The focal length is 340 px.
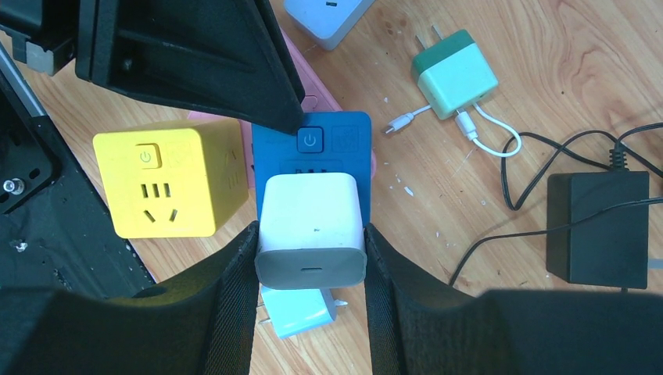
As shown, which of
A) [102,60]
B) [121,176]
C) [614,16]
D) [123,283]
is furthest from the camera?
[123,283]

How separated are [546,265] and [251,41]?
0.243 m

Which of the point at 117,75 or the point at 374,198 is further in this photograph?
the point at 374,198

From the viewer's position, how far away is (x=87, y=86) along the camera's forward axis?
0.279m

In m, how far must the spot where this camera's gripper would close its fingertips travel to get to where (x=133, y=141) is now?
0.099

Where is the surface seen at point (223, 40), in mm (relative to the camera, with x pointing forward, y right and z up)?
(123, -38, 53)

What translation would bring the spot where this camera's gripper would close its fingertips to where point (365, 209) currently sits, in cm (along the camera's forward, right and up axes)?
(1.3, 2.4, 0.8)

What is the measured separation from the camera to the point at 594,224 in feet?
0.678

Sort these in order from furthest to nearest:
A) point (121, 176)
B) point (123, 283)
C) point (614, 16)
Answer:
1. point (123, 283)
2. point (614, 16)
3. point (121, 176)

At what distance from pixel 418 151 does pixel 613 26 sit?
0.517 ft

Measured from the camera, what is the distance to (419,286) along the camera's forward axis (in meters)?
0.078

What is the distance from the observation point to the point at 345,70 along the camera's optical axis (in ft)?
0.832

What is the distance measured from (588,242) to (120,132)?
0.275 metres

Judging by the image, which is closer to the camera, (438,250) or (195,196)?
(195,196)

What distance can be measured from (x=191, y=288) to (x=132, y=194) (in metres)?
0.117

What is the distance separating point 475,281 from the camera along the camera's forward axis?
247 mm

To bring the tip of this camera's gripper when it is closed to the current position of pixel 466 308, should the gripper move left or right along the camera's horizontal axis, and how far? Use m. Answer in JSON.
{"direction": "right", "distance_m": 0.023}

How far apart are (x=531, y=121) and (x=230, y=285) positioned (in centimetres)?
23.8

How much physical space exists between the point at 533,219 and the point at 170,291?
24.8 cm

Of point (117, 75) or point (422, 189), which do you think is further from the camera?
point (422, 189)

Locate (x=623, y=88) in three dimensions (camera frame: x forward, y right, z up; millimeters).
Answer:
(232, 205, 67)

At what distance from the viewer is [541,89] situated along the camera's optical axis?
0.780 feet

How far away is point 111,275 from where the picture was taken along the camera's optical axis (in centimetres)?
28.0

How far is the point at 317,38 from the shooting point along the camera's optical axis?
231 millimetres

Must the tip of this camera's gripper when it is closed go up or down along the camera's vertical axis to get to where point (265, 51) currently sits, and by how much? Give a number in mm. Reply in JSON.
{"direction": "up", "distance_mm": 70}

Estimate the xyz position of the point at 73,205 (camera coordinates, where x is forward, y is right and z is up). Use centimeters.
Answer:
(28.2, -21.6, -1.7)

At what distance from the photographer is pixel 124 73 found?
0.402 ft
